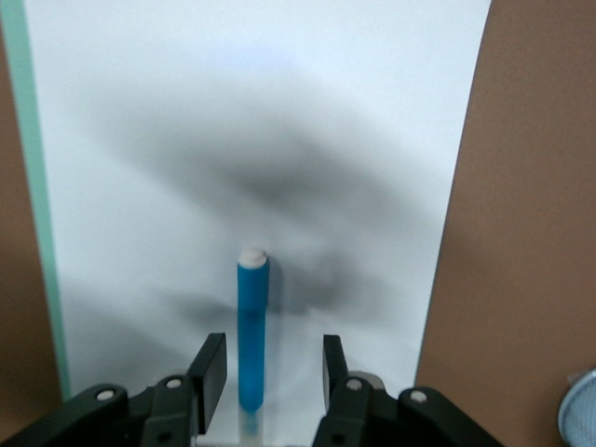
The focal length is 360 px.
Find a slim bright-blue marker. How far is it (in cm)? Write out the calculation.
Pixel: (253, 264)
Opposite edges: (238, 347), (264, 347)
Apparent size = 264 − 238 = 26 px
Real size ≈ 1.4 cm
Distance = focal length × real size ÷ apparent size = 360 × 1.4 ÷ 26 = 19.4 cm
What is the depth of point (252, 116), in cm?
17.8
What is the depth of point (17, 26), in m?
0.167
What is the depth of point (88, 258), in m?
0.199
